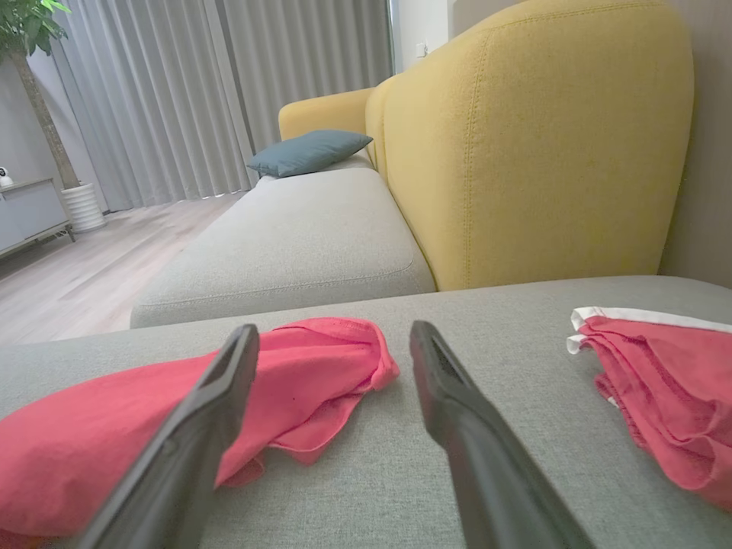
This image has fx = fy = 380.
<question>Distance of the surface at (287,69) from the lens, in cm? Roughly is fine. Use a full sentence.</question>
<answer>The surface at (287,69) sits 336 cm from the camera.</answer>
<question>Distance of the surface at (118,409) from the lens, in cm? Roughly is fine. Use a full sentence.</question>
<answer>The surface at (118,409) sits 21 cm from the camera.</answer>
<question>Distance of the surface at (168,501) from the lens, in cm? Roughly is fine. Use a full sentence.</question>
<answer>The surface at (168,501) sits 6 cm from the camera.</answer>
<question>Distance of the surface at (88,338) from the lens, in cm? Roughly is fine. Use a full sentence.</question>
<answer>The surface at (88,338) sits 46 cm from the camera.</answer>
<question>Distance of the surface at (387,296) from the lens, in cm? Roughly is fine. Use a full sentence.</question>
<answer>The surface at (387,296) sits 63 cm from the camera.</answer>
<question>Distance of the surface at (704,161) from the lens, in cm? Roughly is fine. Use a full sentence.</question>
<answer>The surface at (704,161) sits 51 cm from the camera.</answer>
